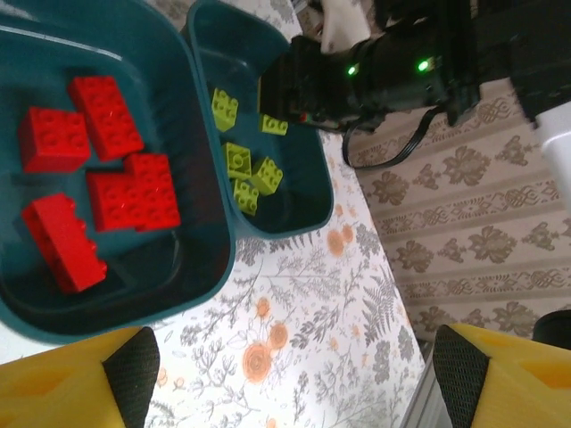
Query: Figure out whether the green bricks located at (x=240, y=160) or the spot at pixel (x=362, y=160) is nearer the camera. Tell me briefly.
Result: It's the green bricks located at (x=240, y=160).
Query: Estimate depth: the spot at pixel (x=60, y=115). Tell me briefly.
Result: It's roughly 23.2 cm from the lens.
Query: Is the spot at pixel (x=154, y=106) at less than 40 cm from the camera? Answer yes or no.
Result: yes
Query: Give the range difference of the spot at pixel (x=353, y=200) relative to the spot at pixel (x=528, y=96). Tell me briefly.
Result: About 39.0 cm further away.
Query: Taking 9 cm as the threshold, is the spot at pixel (x=31, y=267) beyond it from the camera? Answer yes or no.
Result: yes
Query: The spot at pixel (x=440, y=88) — depth? Tell me briefly.
Result: That's 21.6 cm.
